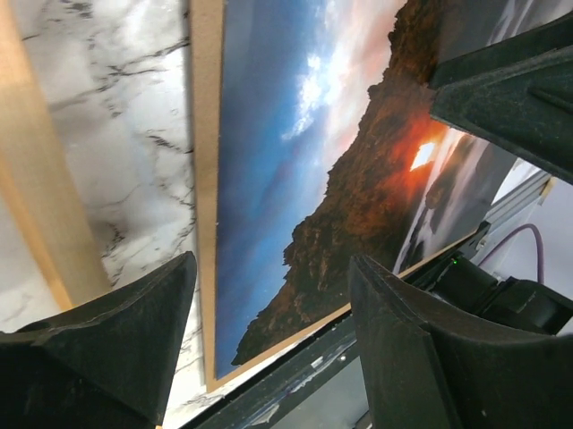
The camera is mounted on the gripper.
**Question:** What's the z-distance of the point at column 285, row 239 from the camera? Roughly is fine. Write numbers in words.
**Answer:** twenty-two centimetres

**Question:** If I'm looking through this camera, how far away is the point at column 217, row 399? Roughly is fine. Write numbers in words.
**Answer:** twenty-nine centimetres

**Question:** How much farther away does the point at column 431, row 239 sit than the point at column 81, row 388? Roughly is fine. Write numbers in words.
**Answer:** thirty-two centimetres

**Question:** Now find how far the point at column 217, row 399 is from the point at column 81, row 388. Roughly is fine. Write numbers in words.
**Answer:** twenty-six centimetres

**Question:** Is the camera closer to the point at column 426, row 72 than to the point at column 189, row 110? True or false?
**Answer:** false

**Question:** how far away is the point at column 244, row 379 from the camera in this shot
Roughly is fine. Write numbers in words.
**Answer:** thirty-one centimetres

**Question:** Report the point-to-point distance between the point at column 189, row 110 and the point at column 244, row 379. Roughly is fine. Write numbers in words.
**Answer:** twenty-five centimetres

